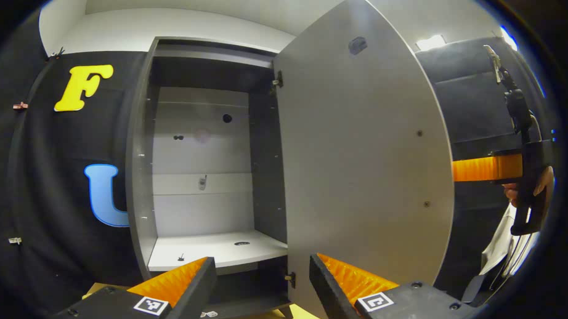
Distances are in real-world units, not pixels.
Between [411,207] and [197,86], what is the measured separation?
76.0cm

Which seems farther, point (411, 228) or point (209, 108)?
point (209, 108)

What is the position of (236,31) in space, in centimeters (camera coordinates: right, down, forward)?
(-34.3, -120.8, 127.5)

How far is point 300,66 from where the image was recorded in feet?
1.394

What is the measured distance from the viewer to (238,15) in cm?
135.7

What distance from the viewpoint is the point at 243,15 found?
1.359 m

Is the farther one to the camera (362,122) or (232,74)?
(232,74)

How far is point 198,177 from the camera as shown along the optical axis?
635 millimetres

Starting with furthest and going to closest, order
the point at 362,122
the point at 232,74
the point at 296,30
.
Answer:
1. the point at 296,30
2. the point at 232,74
3. the point at 362,122

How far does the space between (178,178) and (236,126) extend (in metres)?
0.314

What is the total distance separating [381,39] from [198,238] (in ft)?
2.478

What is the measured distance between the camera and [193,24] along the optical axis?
1046mm

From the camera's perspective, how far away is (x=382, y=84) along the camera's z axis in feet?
0.834

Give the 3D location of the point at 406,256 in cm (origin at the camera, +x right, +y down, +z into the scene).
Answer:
(18.2, 15.3, 21.1)

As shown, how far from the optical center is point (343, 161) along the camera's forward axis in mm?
333

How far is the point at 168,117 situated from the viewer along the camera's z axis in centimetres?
60.7

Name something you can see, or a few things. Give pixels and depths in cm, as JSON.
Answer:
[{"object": "grey cabinet", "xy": [140, 187], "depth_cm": 35.3}]

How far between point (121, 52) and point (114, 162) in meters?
0.759
